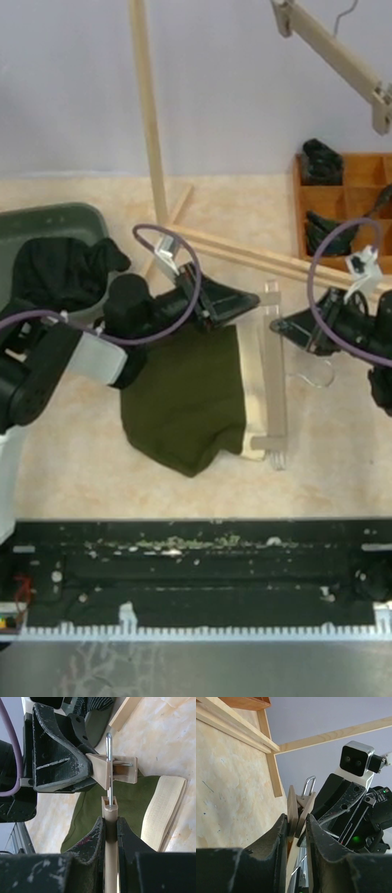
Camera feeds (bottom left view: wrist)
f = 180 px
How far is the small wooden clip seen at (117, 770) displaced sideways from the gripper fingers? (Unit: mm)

Right 3 mm

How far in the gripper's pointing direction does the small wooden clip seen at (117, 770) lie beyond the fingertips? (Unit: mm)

25 mm

